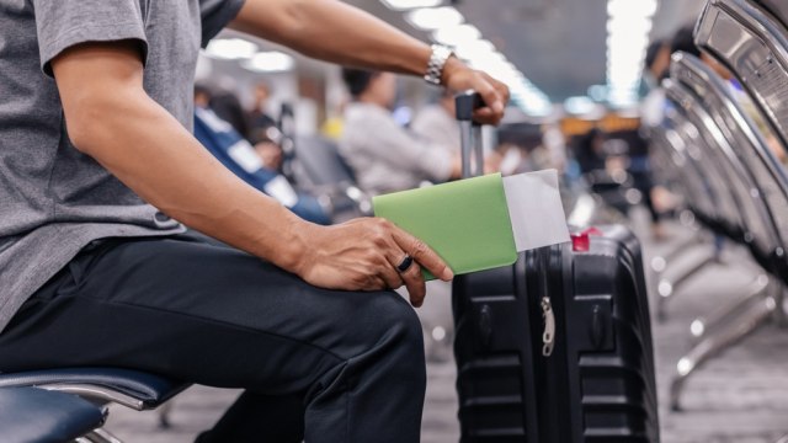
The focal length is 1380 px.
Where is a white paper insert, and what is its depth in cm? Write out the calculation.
Location: (536, 209)
Edges: (527, 172), (544, 245)
Size in the image = √((544 − 527)² + (245 − 172)²) = 75 px
Physical size ≈ 7.8 cm
Distance from the camera = focal length × physical size ÷ size in the image = 1380 × 7.8 ÷ 75 = 143.5 cm
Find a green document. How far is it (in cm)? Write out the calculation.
Location: (457, 222)
Edges: (374, 197), (514, 238)
Size in the image = √((514 − 374)² + (238 − 197)²) = 146 px
Physical size ≈ 14.8 cm
Distance from the camera = focal length × physical size ÷ size in the image = 1380 × 14.8 ÷ 146 = 139.9 cm
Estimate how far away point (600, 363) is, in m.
1.717
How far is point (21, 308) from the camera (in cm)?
143.0
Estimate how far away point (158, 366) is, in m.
1.427
